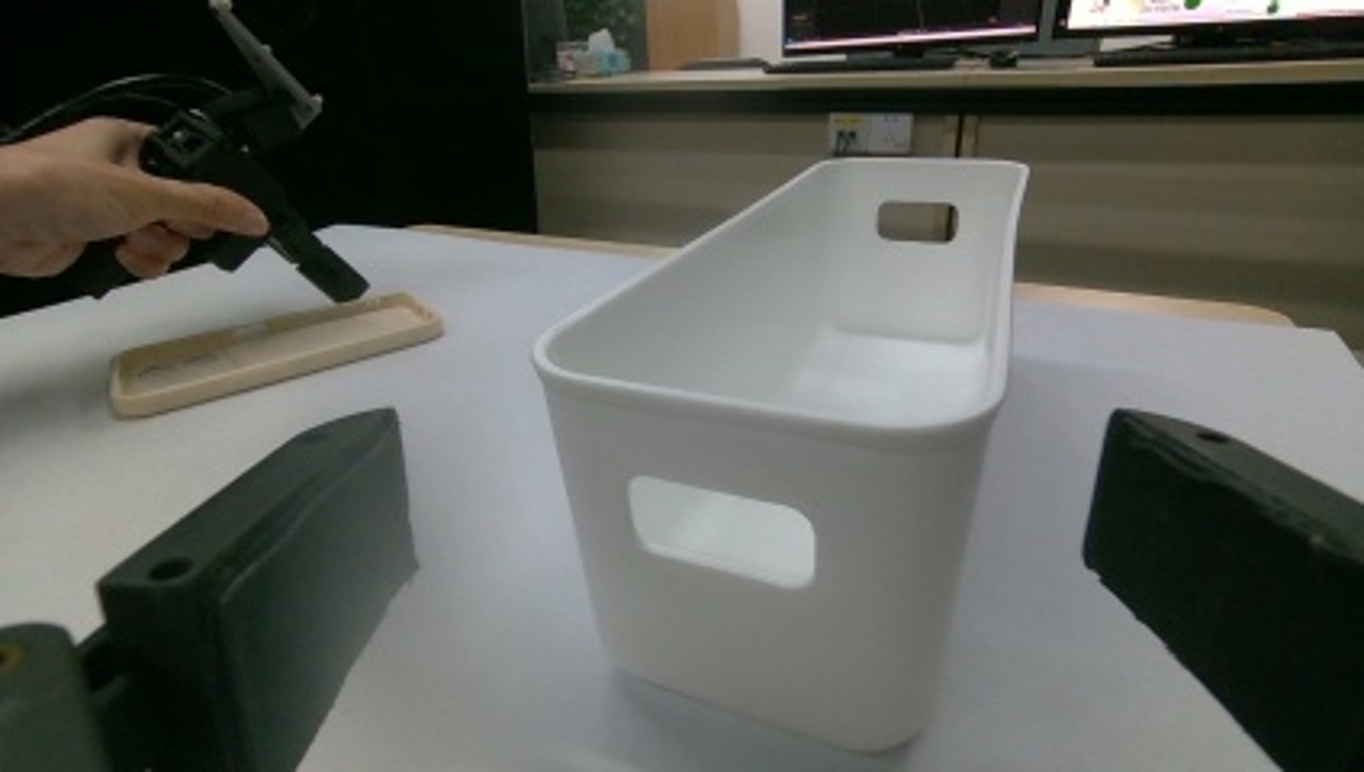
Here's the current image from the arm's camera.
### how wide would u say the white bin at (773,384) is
around 8.5 centimeters

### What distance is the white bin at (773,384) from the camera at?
around 32.0 centimeters

